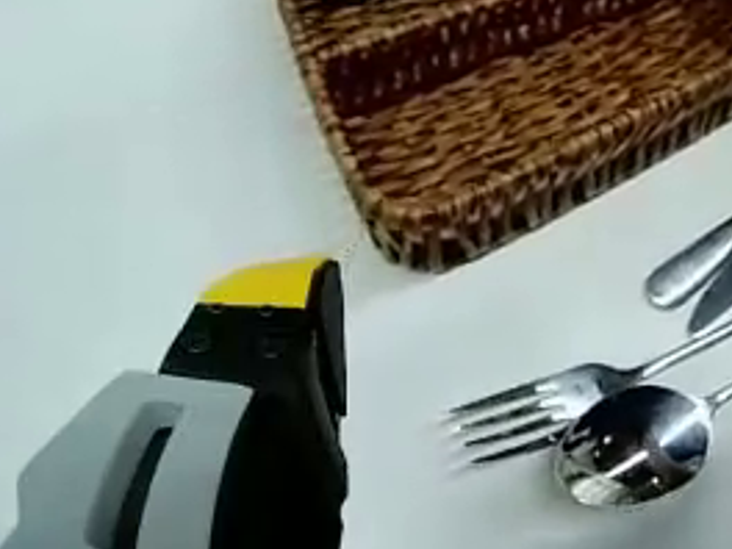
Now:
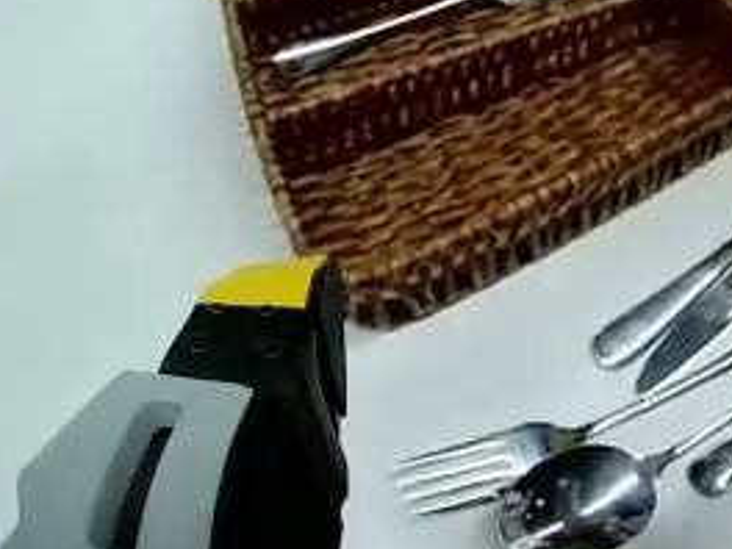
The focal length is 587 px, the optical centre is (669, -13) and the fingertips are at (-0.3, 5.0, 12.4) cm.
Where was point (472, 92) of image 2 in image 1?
[522, 35]
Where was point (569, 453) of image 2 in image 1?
[624, 394]
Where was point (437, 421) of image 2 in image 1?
[492, 366]
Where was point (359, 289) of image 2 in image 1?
[420, 227]
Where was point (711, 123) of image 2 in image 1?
out of view
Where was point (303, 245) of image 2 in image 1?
[360, 185]
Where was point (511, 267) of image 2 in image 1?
[565, 207]
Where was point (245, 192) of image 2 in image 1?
[293, 135]
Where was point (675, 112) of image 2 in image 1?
[723, 58]
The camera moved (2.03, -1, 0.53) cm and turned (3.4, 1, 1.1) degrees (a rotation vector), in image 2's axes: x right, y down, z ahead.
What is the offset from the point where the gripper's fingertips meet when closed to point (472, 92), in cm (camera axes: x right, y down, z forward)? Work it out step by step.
Same point in image 1: (522, 35)
Lens distortion: too large to triangulate
Depth ≈ 27.2 cm
Right of the camera ≈ -9.6 cm
Down from the camera ≈ 5.1 cm
Offset = (right, down, depth) - fingertips = (-9.6, 5.1, 27.2) - (-0.3, 5.0, 12.4) = (-9.3, 0.1, 14.8) cm
Between the fingers? no
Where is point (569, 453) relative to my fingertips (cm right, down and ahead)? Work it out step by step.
Same point in image 1: (624, 394)
Lens distortion: too large to triangulate
Depth ≈ 15.7 cm
Right of the camera ≈ -3.6 cm
Down from the camera ≈ 16.5 cm
Offset = (right, down, depth) - fingertips = (-3.6, 16.5, 15.7) - (-0.3, 5.0, 12.4) = (-3.3, 11.5, 3.3) cm
Between the fingers? no
